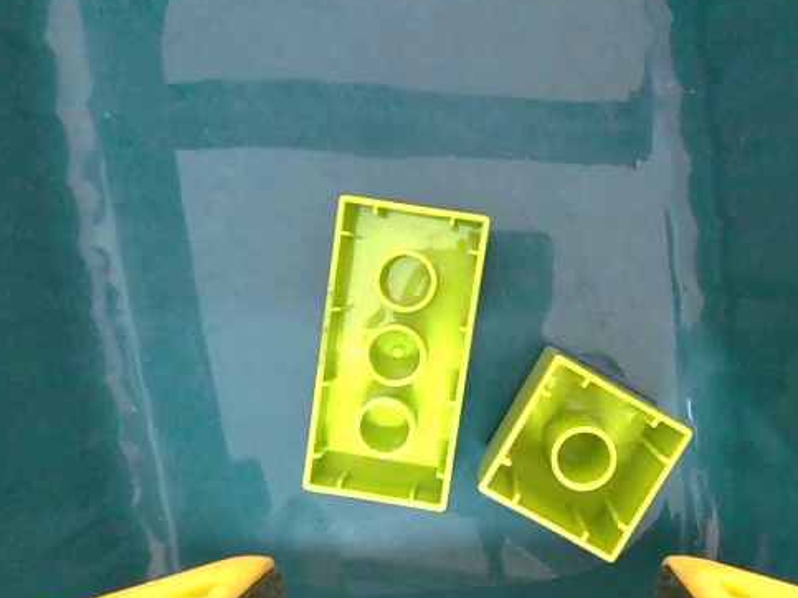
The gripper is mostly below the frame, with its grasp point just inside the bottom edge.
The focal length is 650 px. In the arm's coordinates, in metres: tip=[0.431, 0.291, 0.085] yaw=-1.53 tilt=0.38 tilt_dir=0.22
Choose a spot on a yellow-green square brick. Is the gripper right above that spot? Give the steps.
Yellow-green square brick: at (582, 455)
Going straight down, the gripper lands at: (481, 500)
Offset right in the picture ≈ 0.021 m
Offset up in the picture ≈ 0.008 m
Picture right, in the arm's axes = (cos(yaw), sin(yaw)) = (cos(-1.53), sin(-1.53)) = (0.041, -0.999)
Picture up, in the arm's axes = (-sin(yaw), cos(yaw)) = (0.999, 0.041)
Move = offset right × picture right + offset up × picture up = 0.021 × (0.041, -0.999) + 0.008 × (0.999, 0.041) = (0.009, -0.021) m
Target = tip + move = (0.431, 0.291) + (0.009, -0.021) = (0.440, 0.270) m
Distance to move = √(0.009² + (-0.021)²) = 0.023 m
Lined up (within 0.02 m)? 0.023 ≥ 0.02, so no
